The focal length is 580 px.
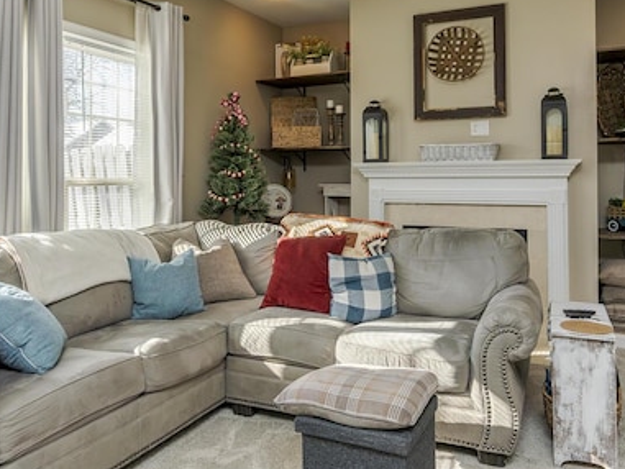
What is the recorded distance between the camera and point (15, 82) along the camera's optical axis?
2971 millimetres

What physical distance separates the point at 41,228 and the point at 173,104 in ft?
4.51

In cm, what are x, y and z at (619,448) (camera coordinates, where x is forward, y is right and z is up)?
(262, 136, -94)

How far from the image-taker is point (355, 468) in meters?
1.98

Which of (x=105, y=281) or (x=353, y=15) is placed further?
(x=353, y=15)

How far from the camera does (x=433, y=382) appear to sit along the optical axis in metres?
2.14

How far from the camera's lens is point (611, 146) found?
14.9 ft

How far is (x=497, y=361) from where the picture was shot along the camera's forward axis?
2433mm

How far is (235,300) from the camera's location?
3.52m

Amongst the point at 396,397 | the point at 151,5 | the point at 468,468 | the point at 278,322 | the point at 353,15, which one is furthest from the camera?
the point at 353,15

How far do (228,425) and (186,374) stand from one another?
406 mm

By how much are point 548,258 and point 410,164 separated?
120 cm

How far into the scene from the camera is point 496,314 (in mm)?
2482

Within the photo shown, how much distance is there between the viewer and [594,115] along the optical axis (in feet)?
13.2

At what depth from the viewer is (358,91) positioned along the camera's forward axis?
4.81 meters

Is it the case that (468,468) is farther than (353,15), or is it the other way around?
(353,15)

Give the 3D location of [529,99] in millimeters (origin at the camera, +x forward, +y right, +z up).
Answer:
(4204, 1600, 1001)

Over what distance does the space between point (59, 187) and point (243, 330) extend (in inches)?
53.8

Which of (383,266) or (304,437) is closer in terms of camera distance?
(304,437)

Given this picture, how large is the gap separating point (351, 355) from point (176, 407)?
0.83 meters

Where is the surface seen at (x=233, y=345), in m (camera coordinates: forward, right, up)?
(3.03, -0.40, -0.56)

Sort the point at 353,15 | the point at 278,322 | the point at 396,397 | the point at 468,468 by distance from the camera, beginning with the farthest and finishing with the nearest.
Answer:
the point at 353,15 > the point at 278,322 > the point at 468,468 > the point at 396,397

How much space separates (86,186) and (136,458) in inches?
73.2
